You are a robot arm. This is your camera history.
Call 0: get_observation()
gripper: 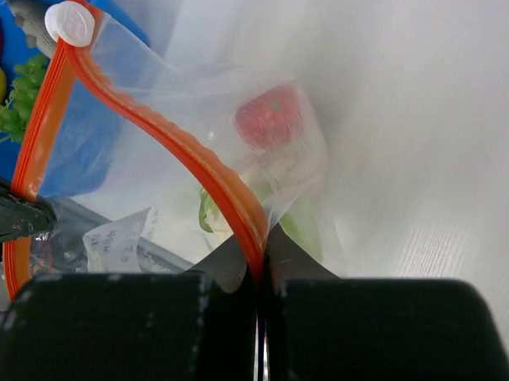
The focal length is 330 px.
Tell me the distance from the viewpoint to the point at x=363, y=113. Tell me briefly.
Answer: Estimated at 380 mm.
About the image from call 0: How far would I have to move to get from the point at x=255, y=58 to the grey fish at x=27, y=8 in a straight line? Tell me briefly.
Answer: 376 mm or so.
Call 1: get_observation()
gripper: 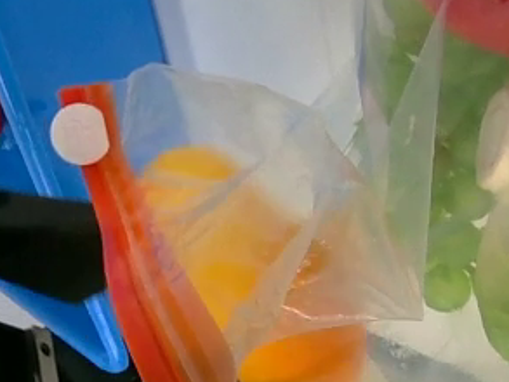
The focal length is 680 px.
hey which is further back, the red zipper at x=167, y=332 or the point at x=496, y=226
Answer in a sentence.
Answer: The point at x=496, y=226 is further away.
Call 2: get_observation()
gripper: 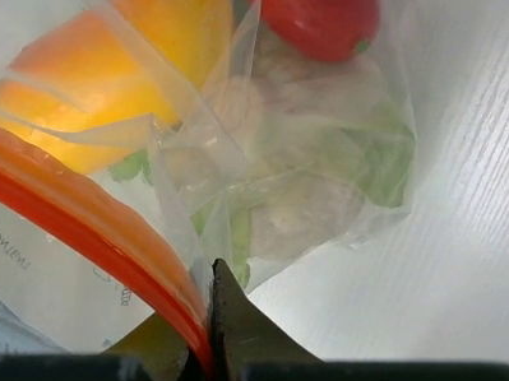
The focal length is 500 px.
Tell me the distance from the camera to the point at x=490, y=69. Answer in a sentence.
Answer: I'd say 242 mm.
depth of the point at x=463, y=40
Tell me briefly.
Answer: Maybe 240 mm.
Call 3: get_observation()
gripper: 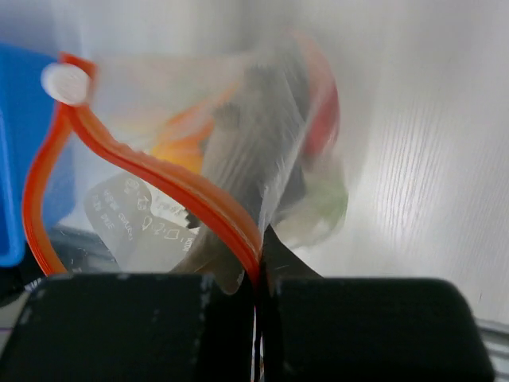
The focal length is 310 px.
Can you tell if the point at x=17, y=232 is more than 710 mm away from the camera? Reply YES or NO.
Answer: NO
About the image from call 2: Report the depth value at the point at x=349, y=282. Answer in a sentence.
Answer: That's 304 mm.
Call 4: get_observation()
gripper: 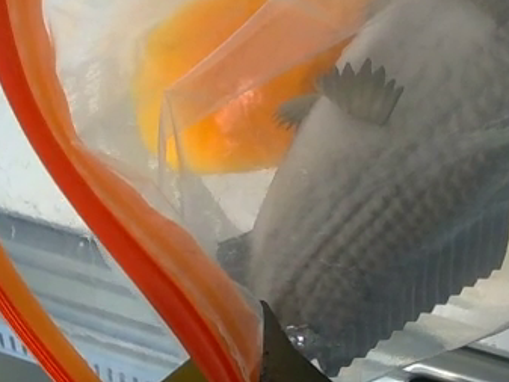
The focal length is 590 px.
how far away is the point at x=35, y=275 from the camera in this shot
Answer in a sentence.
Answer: That's 442 mm.
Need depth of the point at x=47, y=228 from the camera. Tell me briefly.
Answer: Estimated at 414 mm.
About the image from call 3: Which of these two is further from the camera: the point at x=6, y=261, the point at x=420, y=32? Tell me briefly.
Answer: the point at x=6, y=261
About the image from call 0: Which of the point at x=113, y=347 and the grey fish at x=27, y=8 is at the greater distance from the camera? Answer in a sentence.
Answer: I think the grey fish at x=27, y=8.
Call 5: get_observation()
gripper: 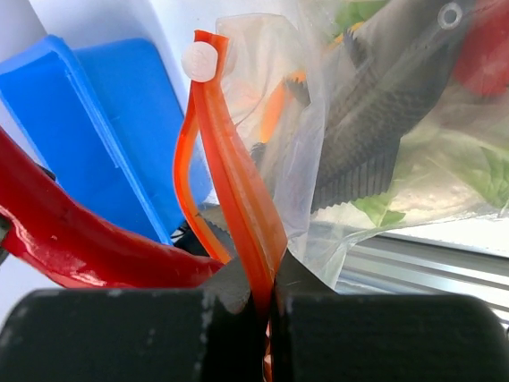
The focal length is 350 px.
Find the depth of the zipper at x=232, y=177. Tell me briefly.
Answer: About 114 mm from the camera.
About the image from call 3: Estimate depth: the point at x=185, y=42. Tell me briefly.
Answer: Roughly 407 mm from the viewpoint.
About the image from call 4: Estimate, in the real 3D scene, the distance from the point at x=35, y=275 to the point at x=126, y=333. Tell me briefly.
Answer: approx 81 mm
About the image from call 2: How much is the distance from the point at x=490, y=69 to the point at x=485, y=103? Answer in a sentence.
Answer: It comes to 16 mm.
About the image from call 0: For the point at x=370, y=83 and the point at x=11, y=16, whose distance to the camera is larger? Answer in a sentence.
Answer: The point at x=11, y=16 is deeper.
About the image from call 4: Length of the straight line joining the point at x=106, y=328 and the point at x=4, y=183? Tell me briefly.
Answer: approx 135 mm
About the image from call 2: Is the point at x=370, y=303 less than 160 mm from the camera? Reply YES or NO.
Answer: NO
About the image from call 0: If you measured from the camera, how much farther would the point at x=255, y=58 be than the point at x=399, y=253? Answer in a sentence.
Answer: Depth difference is 72 mm.
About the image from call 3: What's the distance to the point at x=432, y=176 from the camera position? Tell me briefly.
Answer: Approximately 368 mm.
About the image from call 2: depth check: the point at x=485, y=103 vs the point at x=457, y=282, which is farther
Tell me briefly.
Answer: The point at x=457, y=282, I'd say.
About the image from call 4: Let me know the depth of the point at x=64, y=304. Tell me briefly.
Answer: About 451 mm.
